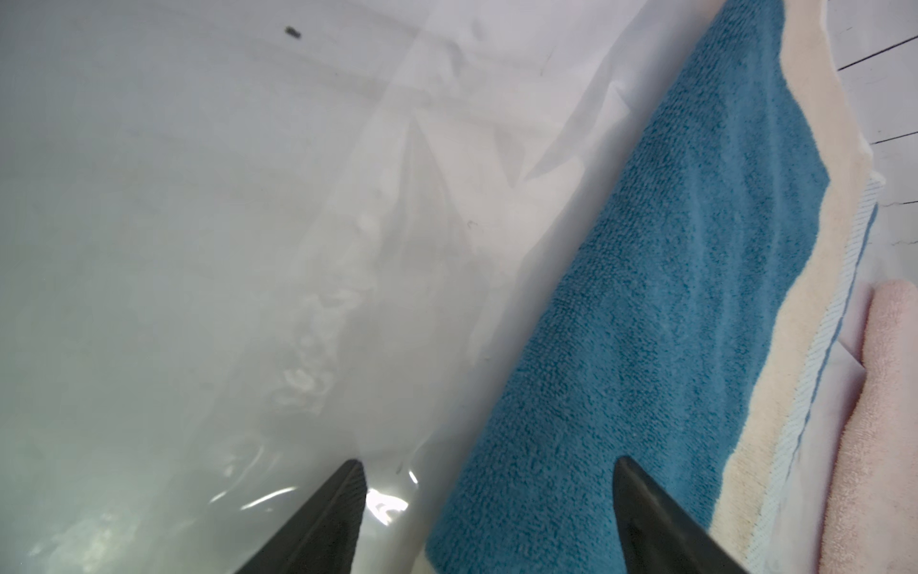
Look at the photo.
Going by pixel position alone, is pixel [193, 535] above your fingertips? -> No.
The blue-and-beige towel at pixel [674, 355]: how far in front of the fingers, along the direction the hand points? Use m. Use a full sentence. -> The blue-and-beige towel at pixel [674, 355] lies ahead of the gripper tips, along the gripper axis, by 0.046 metres.
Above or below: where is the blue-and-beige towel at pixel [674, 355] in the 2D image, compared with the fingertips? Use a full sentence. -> The blue-and-beige towel at pixel [674, 355] appears above the fingertips in the 2D image.
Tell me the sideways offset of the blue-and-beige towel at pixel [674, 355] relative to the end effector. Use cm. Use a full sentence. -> The TCP must translate sideways to align with the blue-and-beige towel at pixel [674, 355], by 8.6 centimetres to the right.
